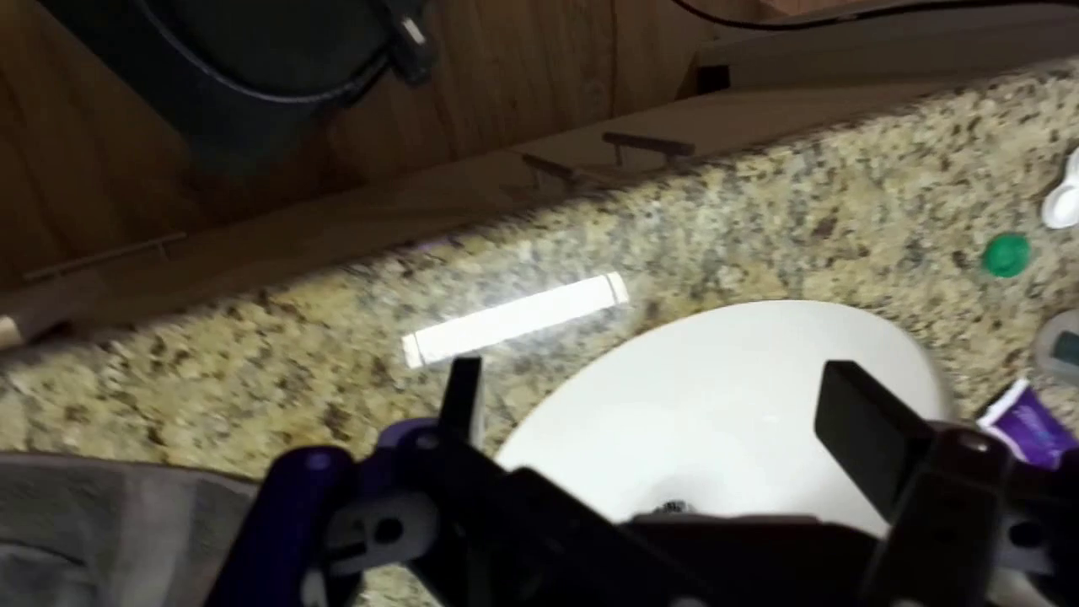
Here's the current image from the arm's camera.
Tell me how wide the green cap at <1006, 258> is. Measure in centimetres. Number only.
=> 3.6
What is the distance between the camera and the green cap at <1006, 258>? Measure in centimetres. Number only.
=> 47.6
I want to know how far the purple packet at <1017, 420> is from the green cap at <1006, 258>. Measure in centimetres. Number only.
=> 14.5
